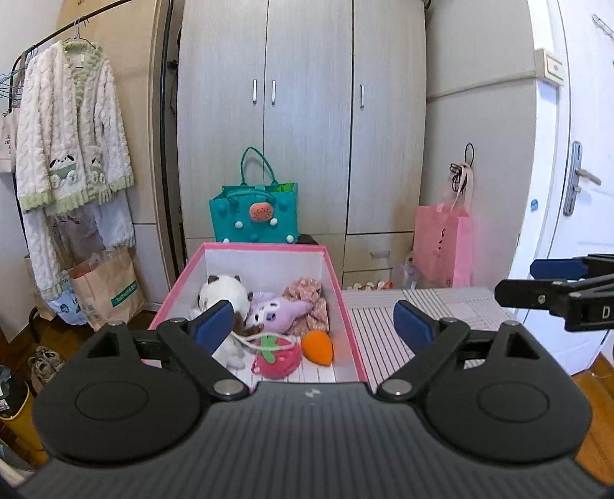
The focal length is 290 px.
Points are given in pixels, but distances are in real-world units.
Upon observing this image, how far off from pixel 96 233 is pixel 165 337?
1479 millimetres

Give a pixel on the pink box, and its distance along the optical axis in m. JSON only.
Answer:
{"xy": [351, 338], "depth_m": 0.269}

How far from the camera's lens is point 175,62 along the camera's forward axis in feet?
3.34

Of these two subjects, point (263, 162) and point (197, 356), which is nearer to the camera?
point (197, 356)

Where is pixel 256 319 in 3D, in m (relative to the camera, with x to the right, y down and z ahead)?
(-0.079, 0.119, 0.402)

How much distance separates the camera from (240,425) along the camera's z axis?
0.04 metres

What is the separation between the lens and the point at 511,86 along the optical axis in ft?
1.94

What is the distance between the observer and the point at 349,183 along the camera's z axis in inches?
46.84

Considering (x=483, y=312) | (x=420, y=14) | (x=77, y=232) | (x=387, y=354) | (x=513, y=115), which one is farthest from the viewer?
(x=77, y=232)

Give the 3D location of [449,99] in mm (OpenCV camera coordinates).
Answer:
(567, -560, 970)

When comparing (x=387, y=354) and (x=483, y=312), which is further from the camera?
(x=483, y=312)

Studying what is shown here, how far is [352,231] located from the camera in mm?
1270

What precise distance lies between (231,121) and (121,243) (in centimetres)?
76.3

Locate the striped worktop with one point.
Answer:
(422, 307)

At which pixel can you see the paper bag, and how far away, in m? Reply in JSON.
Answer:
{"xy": [109, 293], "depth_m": 0.975}

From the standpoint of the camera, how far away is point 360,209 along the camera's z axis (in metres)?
1.24

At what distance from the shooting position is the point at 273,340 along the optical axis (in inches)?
13.82

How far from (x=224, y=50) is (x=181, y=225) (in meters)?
0.78

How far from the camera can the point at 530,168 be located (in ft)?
1.89

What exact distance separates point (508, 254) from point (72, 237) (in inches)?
76.35
